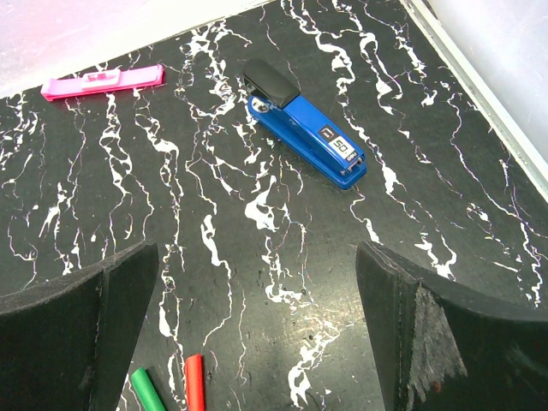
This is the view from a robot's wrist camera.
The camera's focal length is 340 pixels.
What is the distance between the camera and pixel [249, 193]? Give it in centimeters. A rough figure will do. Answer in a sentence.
Relative to the camera, pixel [249, 193] sits at a depth of 33 cm.

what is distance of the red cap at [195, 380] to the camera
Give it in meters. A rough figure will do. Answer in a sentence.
The camera is separated from the red cap at [195, 380] by 0.26 m.

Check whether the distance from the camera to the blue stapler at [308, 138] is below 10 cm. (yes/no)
no

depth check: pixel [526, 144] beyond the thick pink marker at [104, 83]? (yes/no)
no

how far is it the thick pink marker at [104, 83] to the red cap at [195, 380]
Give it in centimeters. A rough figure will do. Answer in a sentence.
The straight-line distance between the thick pink marker at [104, 83] and the red cap at [195, 380] is 36 cm.

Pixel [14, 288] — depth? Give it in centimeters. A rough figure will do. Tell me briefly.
Pixel [14, 288] lies at roughly 33 cm from the camera.

